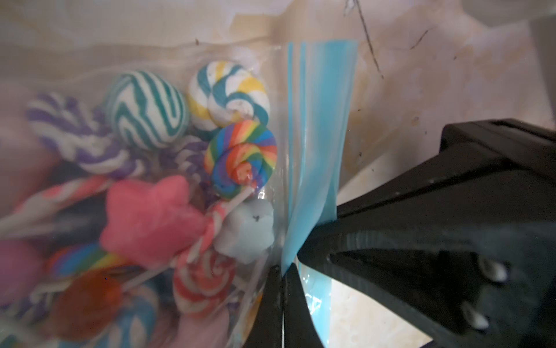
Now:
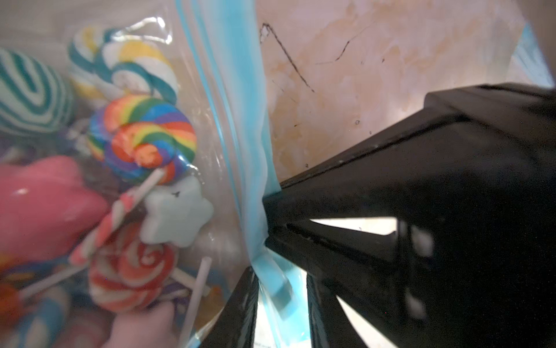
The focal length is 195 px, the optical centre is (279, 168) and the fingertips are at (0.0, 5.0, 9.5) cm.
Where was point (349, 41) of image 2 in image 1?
[427, 31]
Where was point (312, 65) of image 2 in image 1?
[387, 49]
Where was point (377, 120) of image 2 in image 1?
[435, 121]
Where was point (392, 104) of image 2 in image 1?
[452, 106]
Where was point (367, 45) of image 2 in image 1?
[443, 39]
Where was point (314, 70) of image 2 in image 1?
[388, 56]
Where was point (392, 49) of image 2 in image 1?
[466, 48]
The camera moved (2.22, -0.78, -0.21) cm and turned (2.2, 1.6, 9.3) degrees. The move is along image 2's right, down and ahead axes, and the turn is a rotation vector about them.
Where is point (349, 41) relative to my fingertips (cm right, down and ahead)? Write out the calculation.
Same point in image 1: (427, 31)
Lens distortion: small
Without the rotation = (427, 31) rotated by (-2.2, -1.6, -9.3) degrees = (393, 24)
Disparity in x = 393 - 349 = 44 px
Pixels from centre = 393 - 279 = 114 px
Depth = (focal length * move right - pixels from centre * move ahead) / disparity = (195 * 2.22 - 114 * (-0.21)) / 44 = (432.9 - (-23.94)) / 44 = 456.84 / 44 = 10.4 cm
Right of the camera ~ 3.8 cm
Down from the camera ~ -6.4 cm
Offset = (right, down, depth) - fingertips = (3.8, -6.4, 10.4) - (0.0, 5.0, 9.5) = (3.8, -11.4, 0.9) cm
Between the fingers? no
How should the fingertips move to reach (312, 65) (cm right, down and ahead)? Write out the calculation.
Same point in image 1: (387, 49)
Lens distortion: small
Without the rotation = (387, 49) rotated by (-2.2, -1.6, -9.3) degrees = (358, 46)
Disparity in x = 358 - 312 = 46 px
Pixels from centre = 358 - 279 = 79 px
Depth = (focal length * move right - pixels from centre * move ahead) / disparity = (195 * 2.22 - 79 * (-0.21)) / 46 = (432.9 - (-16.59)) / 46 = 449.49 / 46 = 9.8 cm
Right of the camera ~ 1.7 cm
Down from the camera ~ -4.8 cm
Offset = (right, down, depth) - fingertips = (1.7, -4.8, 9.8) - (0.0, 5.0, 9.5) = (1.7, -9.8, 0.3) cm
Between the fingers? no
